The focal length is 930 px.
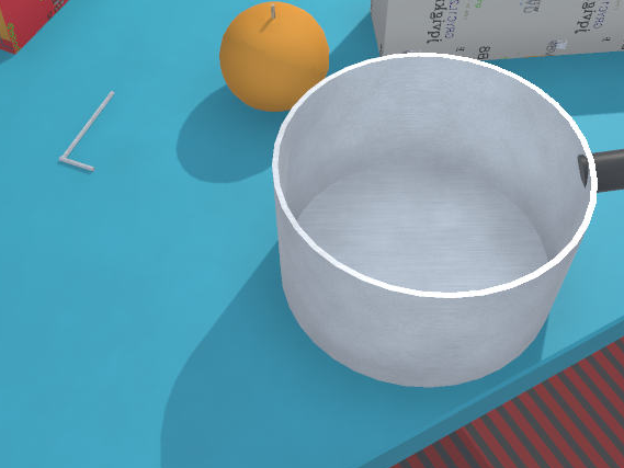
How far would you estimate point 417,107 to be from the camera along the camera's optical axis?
0.573 m

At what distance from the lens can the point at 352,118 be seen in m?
0.566

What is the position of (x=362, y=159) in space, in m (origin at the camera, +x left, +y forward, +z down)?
(-0.032, 0.600, -0.048)

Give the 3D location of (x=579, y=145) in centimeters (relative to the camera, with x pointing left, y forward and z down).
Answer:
(-14.4, 50.4, -4.8)

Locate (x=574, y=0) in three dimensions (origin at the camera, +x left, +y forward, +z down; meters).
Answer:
(-0.180, 0.640, -0.160)

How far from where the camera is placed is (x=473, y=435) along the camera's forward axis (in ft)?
4.298

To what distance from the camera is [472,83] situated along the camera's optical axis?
550 millimetres

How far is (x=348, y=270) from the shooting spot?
45.0 cm

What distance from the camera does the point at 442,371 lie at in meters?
0.503

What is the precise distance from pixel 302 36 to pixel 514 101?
145 mm

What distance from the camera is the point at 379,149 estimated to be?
0.598 m

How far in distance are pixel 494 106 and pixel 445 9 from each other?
4.44 inches

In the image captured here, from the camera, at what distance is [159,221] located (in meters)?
0.587

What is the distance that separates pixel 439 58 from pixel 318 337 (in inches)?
6.91

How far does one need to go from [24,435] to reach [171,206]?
170 millimetres

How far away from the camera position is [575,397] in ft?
4.419

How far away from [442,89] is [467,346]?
16.4 cm

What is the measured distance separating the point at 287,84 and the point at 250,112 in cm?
5.3
